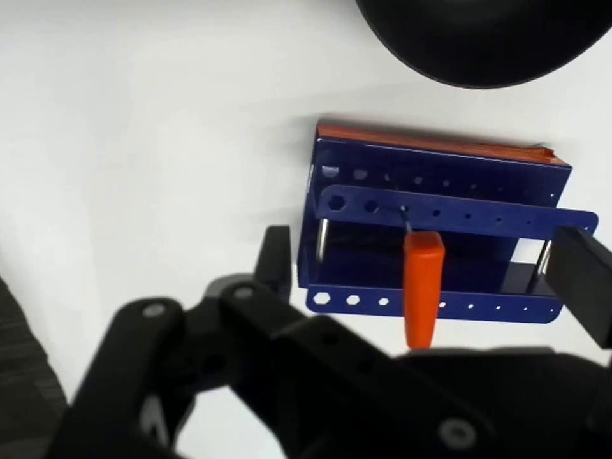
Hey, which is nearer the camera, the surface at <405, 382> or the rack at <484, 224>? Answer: surface at <405, 382>
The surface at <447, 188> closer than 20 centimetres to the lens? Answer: No.
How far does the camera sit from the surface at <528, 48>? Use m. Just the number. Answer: 0.290
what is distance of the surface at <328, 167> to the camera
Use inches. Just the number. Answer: 13.4
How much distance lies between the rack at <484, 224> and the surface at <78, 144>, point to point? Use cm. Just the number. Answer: 30.4
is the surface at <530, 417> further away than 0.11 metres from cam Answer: No.
